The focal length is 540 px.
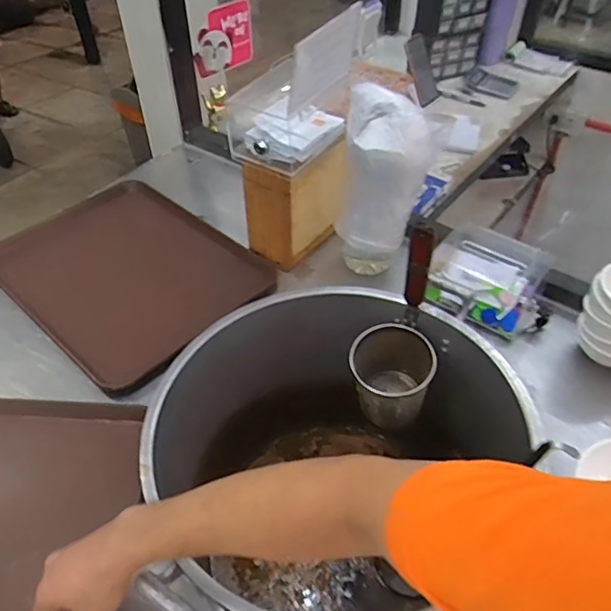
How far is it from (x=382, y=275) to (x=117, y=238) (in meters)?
0.487

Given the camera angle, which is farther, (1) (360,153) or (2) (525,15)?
(2) (525,15)

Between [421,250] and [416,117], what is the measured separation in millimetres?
204

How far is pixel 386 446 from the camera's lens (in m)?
1.016

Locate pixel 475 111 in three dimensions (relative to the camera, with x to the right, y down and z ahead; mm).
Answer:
(488, -555, 1540)

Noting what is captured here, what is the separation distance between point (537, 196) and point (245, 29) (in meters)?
1.142

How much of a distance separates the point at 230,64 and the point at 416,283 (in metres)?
0.924

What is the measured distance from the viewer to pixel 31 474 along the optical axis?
2.593ft

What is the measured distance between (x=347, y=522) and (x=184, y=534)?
15.1 cm

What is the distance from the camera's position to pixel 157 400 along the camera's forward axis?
2.294 feet

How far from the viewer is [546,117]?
1.739m

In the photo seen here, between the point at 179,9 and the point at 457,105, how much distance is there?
30.21 inches

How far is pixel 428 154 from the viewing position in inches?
31.87

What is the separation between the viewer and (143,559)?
46.7 cm

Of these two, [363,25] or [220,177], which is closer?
[220,177]

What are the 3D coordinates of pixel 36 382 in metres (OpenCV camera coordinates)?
(-0.401, 0.115, 0.801)

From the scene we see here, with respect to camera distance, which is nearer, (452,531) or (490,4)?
(452,531)

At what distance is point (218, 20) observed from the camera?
1.266 metres

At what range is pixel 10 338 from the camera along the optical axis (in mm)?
854

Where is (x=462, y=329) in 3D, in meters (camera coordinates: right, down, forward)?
(0.219, 0.033, 0.748)

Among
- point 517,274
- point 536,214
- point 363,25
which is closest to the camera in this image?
point 517,274

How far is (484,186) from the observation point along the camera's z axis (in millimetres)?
1579

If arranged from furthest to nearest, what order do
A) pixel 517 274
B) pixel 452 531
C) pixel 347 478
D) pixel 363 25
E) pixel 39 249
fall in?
pixel 363 25, pixel 39 249, pixel 517 274, pixel 347 478, pixel 452 531
